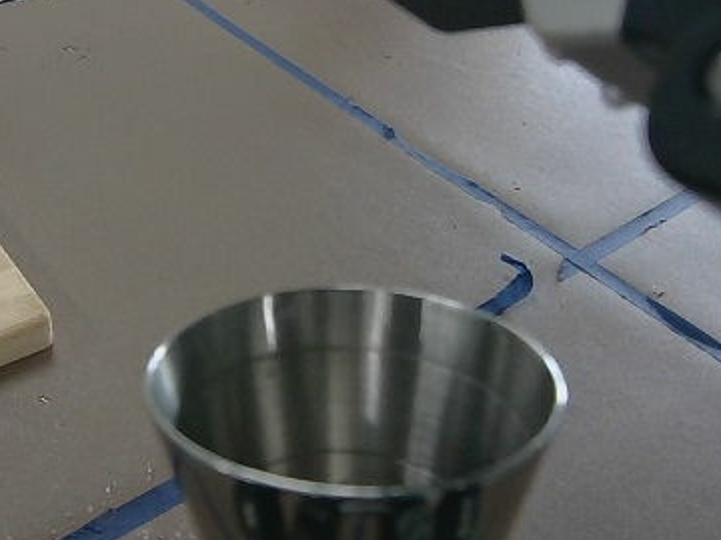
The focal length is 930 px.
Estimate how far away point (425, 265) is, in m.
0.443
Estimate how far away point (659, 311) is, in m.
0.427
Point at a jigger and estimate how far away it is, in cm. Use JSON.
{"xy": [357, 461], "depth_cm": 14.4}
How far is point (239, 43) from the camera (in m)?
0.621
